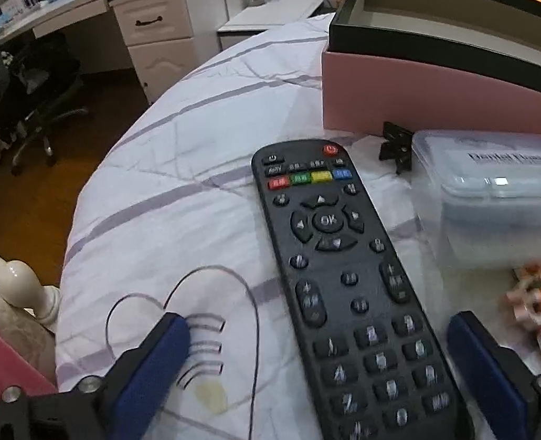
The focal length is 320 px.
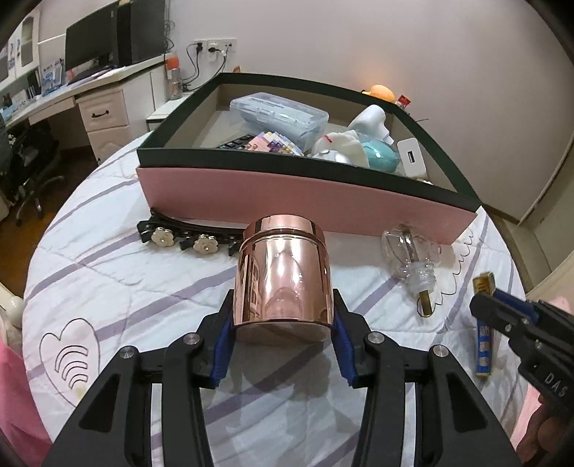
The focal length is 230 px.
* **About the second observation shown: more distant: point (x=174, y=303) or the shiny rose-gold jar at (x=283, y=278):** point (x=174, y=303)
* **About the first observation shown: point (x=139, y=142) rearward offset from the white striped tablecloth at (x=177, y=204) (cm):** 3.5
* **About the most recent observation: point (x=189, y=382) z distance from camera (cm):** 5.4
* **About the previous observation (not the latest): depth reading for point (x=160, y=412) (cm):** 9.3
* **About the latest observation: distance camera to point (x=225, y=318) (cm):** 8.8
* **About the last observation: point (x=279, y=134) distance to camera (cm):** 17.7
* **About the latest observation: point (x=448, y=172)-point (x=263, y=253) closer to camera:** point (x=263, y=253)
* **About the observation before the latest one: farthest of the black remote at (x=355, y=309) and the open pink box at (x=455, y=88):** open pink box
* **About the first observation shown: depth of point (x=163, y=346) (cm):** 9.2
